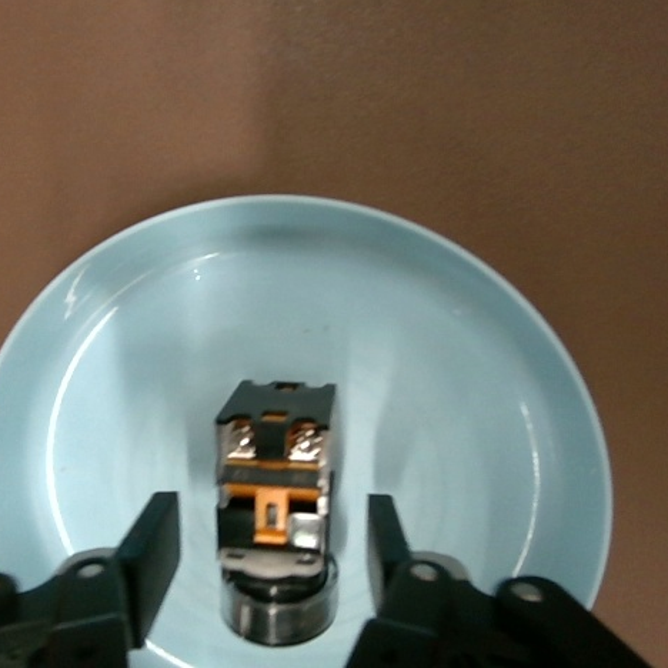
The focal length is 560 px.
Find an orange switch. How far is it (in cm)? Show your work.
Position in the image: (274, 461)
Opposite edges: (216, 513), (330, 513)
Size in pixels = 330 - 216 = 114 px
Physical size ~ 2.8 cm
Depth = focal length * physical size / size in pixels = 560 * 2.8 / 114 = 13.8 cm
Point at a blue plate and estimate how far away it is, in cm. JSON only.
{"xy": [130, 368], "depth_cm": 16.8}
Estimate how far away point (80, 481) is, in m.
0.176
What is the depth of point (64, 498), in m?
0.178
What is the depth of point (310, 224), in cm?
14.8
